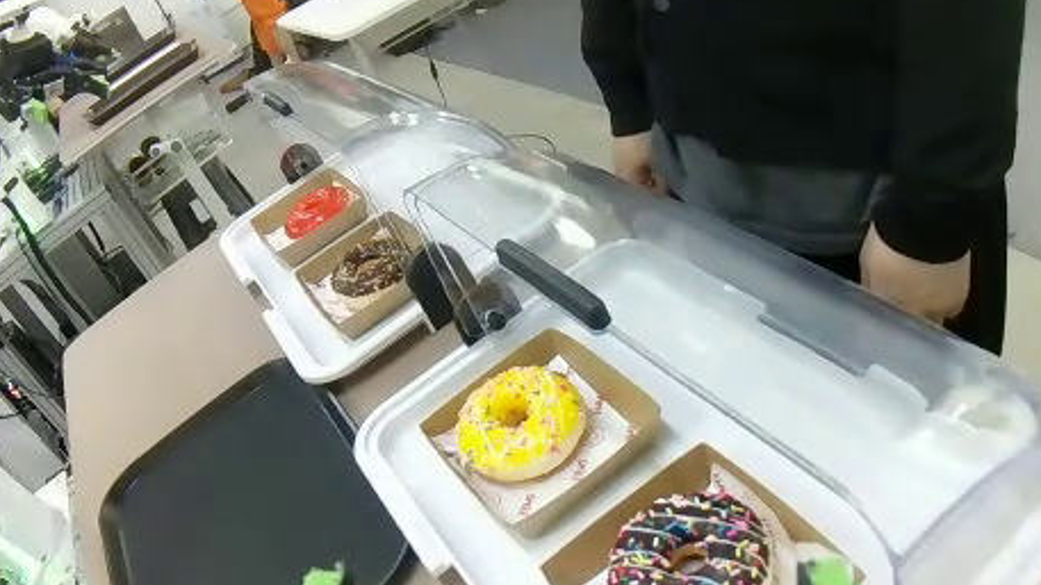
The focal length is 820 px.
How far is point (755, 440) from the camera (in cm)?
52.3
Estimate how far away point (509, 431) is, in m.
0.564
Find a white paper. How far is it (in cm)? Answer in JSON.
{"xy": [513, 504], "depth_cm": 55.0}
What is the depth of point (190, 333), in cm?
91.0
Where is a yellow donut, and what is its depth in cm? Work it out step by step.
Position in the image: (525, 419)
Edge pixels: (458, 424), (584, 424)
Size in pixels = 584 − 458 = 126 px
Actual size ≈ 9.1 cm
Distance from the camera = focal length × actual size / size in pixels = 820 × 9.1 / 126 = 59.2 cm
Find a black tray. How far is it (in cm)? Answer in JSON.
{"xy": [251, 495], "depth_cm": 66.5}
